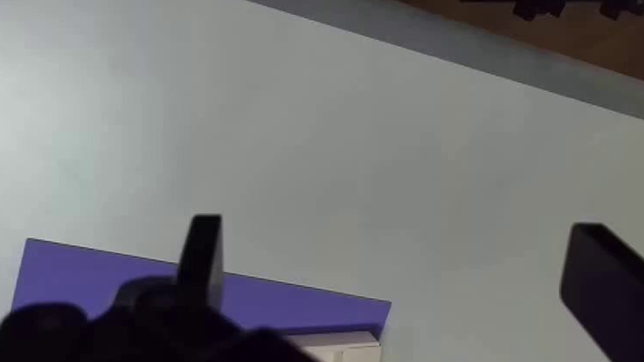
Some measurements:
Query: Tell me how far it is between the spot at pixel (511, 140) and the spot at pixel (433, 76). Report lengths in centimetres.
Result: About 10.2 cm
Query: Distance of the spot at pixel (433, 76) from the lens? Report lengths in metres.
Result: About 0.551 m
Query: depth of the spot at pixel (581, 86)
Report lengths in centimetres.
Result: About 61.6 cm
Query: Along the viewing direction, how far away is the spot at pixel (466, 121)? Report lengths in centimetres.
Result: About 57.3 cm
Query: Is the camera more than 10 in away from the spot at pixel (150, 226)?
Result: Yes
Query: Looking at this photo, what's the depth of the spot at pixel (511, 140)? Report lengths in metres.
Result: About 0.593 m
